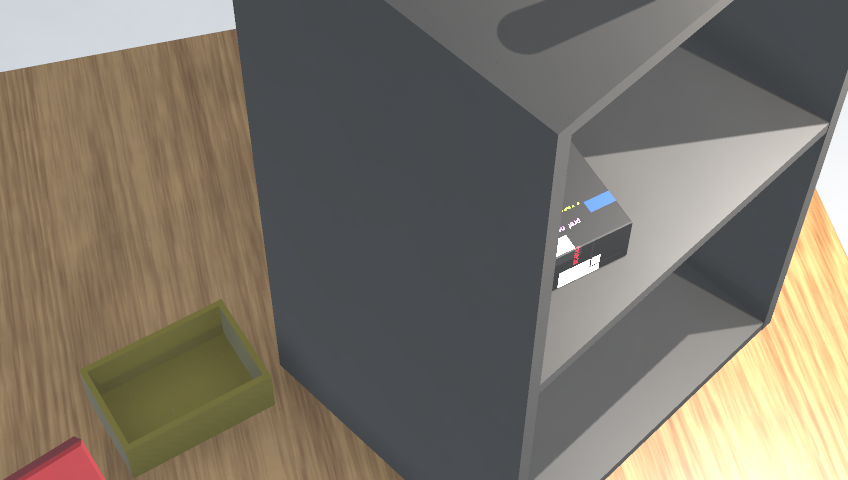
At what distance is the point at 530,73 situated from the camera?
80.4cm

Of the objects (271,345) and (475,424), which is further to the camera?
(271,345)

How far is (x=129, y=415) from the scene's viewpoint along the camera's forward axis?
127.2 cm

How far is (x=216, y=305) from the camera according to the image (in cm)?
127.9

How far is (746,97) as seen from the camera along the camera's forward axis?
111.5 centimetres

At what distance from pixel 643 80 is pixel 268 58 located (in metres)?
0.276

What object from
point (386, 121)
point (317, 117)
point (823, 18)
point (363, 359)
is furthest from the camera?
point (363, 359)

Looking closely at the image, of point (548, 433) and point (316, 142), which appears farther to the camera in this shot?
point (548, 433)

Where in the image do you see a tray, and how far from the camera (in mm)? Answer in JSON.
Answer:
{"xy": [178, 387], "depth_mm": 1285}

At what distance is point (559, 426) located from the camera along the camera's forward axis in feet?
4.137

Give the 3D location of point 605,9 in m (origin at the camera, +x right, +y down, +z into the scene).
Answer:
(0.087, -0.111, 0.826)

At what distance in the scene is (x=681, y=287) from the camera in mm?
1328

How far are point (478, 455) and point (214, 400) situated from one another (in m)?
0.226

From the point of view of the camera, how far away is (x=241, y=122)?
56.22 inches

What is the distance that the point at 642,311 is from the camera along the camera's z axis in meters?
1.316

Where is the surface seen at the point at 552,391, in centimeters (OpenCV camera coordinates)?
(9.5, 11.3, 127.7)

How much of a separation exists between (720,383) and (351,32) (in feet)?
1.762

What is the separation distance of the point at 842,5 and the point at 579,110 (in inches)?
12.01
